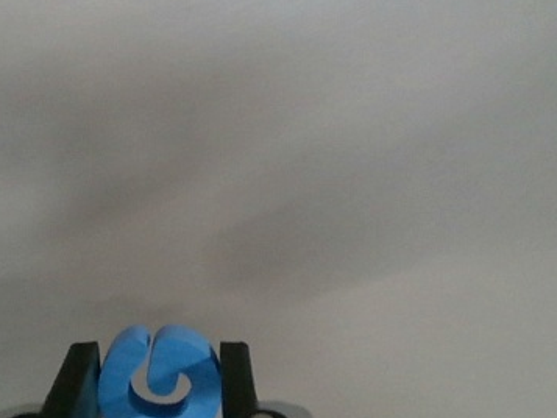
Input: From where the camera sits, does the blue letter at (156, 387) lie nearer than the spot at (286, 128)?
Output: Yes
